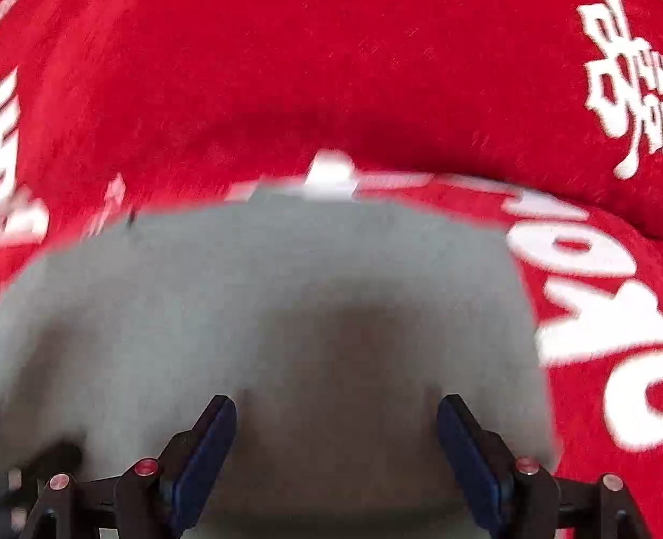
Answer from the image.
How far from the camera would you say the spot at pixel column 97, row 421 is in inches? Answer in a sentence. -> The spot at pixel column 97, row 421 sits about 5 inches away.
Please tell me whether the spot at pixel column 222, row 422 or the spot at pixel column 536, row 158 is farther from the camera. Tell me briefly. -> the spot at pixel column 536, row 158
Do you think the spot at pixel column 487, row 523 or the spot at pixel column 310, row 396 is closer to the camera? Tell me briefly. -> Should be the spot at pixel column 487, row 523.
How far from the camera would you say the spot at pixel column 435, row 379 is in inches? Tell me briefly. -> 5 inches or so.
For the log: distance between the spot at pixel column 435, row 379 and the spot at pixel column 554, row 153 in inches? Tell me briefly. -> Around 9 inches, point to point.
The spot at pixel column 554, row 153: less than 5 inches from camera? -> nope
